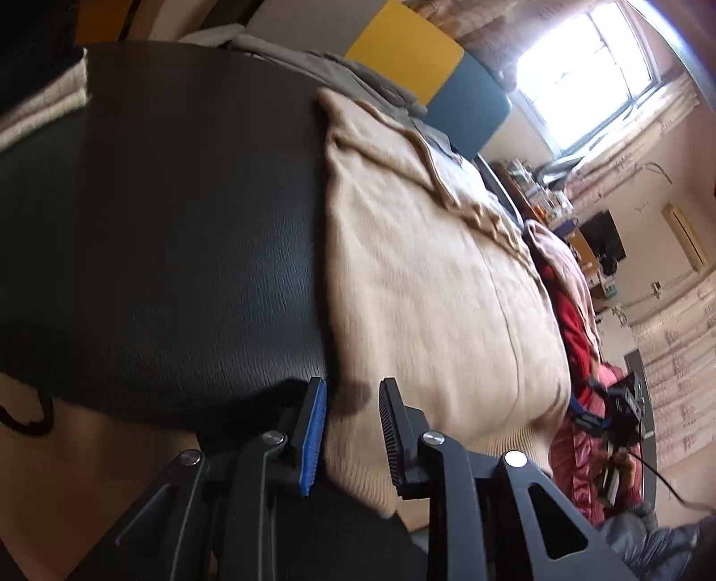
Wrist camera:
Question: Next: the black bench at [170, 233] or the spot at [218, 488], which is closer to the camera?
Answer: The spot at [218, 488].

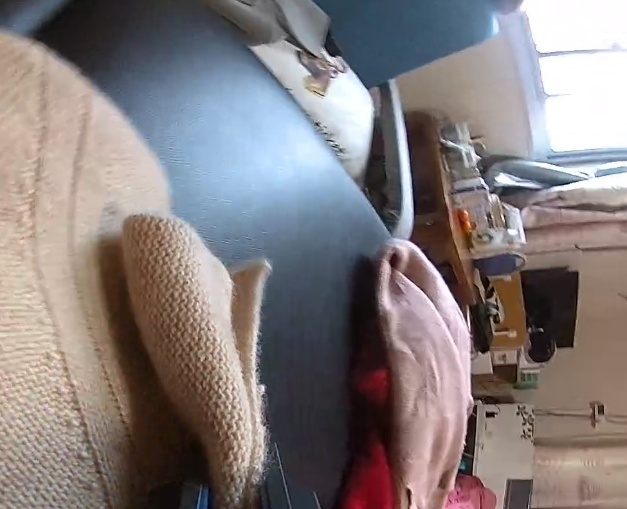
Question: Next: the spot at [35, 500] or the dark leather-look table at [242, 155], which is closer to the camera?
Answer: The spot at [35, 500].

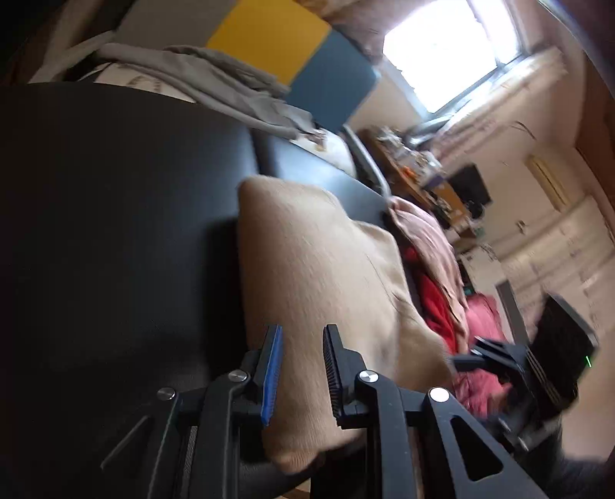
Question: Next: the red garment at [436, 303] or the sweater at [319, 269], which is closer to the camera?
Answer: The sweater.

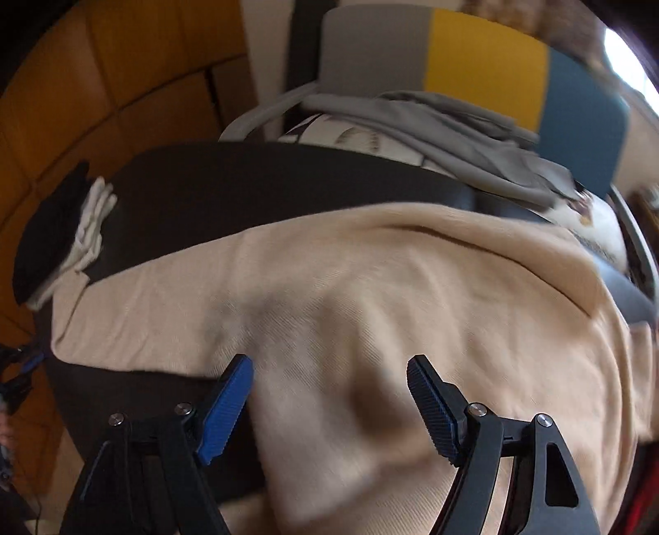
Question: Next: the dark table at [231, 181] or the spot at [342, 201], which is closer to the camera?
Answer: The spot at [342, 201].

